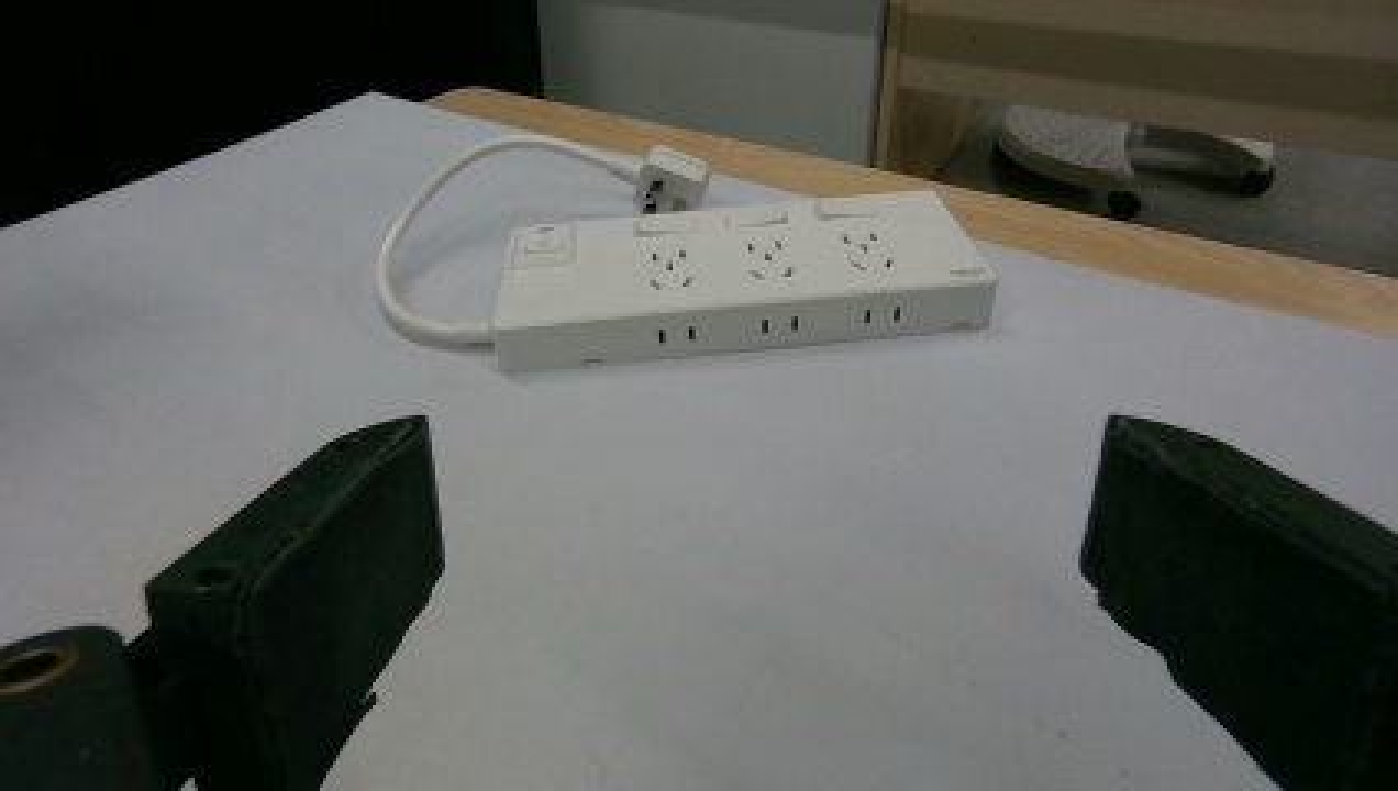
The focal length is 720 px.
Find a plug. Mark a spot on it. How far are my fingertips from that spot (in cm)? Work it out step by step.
Where the fingertips would meet: pixel (754, 436), depth ≈ 11.2 cm
Plug: pixel (670, 182), depth ≈ 37.6 cm
Ahead = object depth - fingertip depth = 37.6 - 11.2 = 26.4 cm
Right of the fingertips ≈ -2.3 cm
Down from the fingertips ≈ -11.8 cm
Total distance = √(ahead² + right² + down²) = √(26.4² + (-2.3)² + (-11.8)²) = 29.0 cm
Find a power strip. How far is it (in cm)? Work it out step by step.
Pixel: (829, 271)
Edge pixels: (500, 301), (976, 256)
Span in pixels = √((976 - 500)² + (301 - 256)²) = 478 px
Real span ≈ 20.6 cm
Depth = focal length · real span / span in pixels = 720 · 20.6 / 478 = 31.0 cm
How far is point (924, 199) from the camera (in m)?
0.35
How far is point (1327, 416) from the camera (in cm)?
26.0
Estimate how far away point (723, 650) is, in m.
0.20
